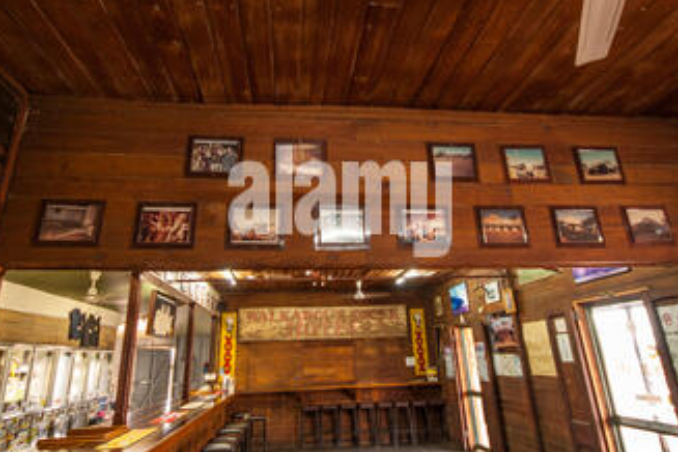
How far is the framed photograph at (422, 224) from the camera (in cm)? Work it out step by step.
Edge pixels: (398, 234), (446, 234)
Physical size ≈ 25.6 cm
Size in the image = 446 − 398 = 48 px
Focal length ≈ 400 px
Depth = focal length × physical size ÷ size in the image = 400 × 25.6 ÷ 48 = 213.3 cm
